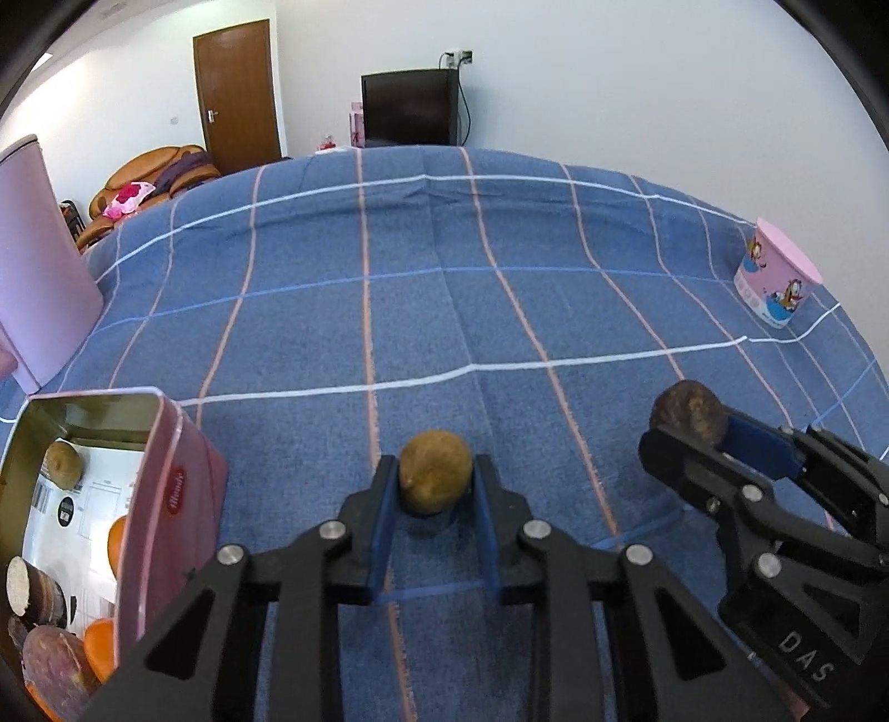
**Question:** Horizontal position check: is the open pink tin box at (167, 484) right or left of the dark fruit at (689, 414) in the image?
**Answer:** Left

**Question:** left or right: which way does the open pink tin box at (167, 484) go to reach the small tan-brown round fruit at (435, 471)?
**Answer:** Right

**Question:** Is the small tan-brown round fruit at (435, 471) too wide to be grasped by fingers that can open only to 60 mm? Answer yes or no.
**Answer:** No

